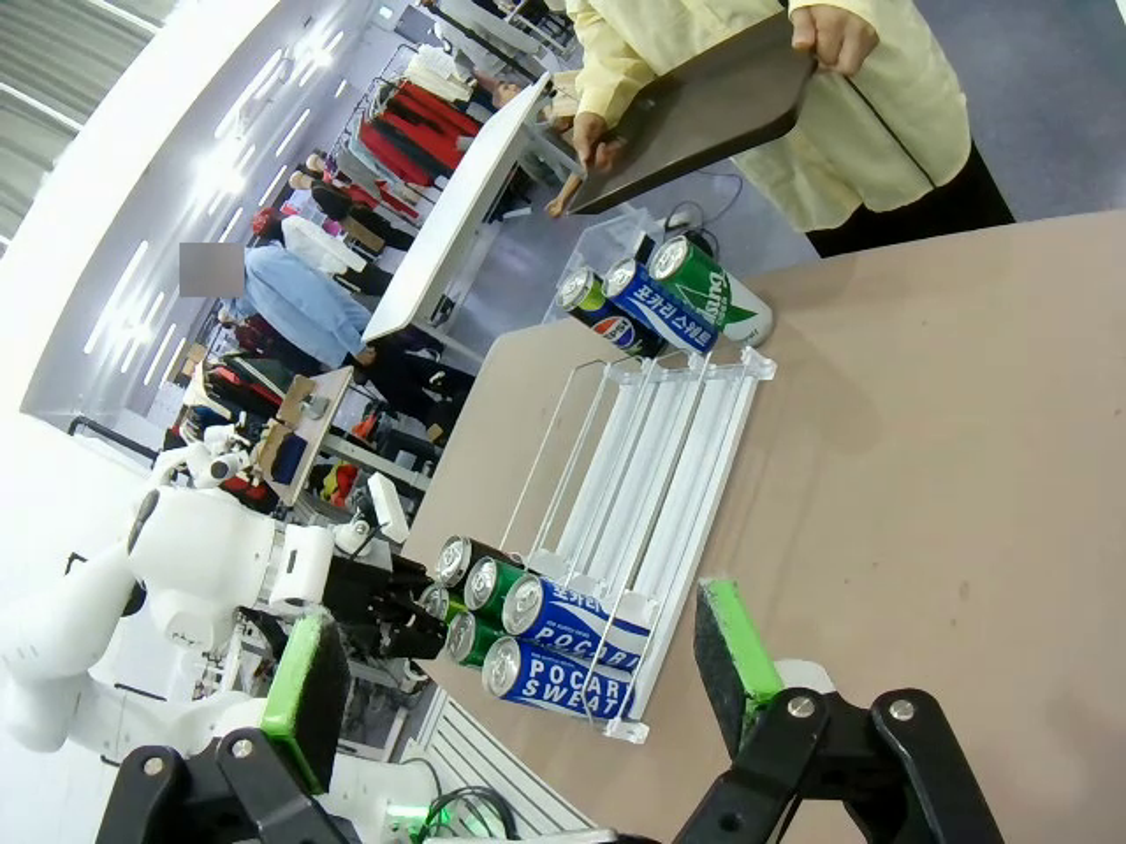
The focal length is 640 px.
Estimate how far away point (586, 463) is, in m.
0.791
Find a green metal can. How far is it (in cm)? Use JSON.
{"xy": [470, 637], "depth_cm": 55.5}
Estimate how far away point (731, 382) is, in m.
0.634
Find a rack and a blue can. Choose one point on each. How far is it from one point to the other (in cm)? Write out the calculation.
Rack: pixel (620, 540), depth ≈ 66.5 cm
Blue can: pixel (546, 614), depth ≈ 49.5 cm
Difference across the image ≈ 8.0 cm
Depth difference = 66.5 - 49.5 = 17.0 cm
Total distance = √(difference across the image² + depth difference²) = √(8.0² + 17.0²) = 18.8 cm
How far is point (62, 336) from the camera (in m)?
3.177
